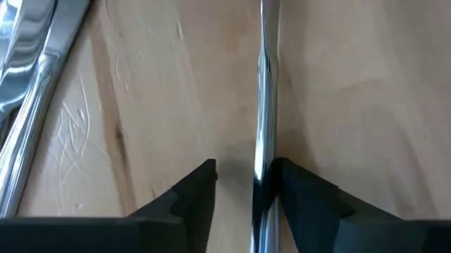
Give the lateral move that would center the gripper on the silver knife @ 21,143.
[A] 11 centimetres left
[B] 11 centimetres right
[A]
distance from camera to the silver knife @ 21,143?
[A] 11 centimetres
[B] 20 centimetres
[A]
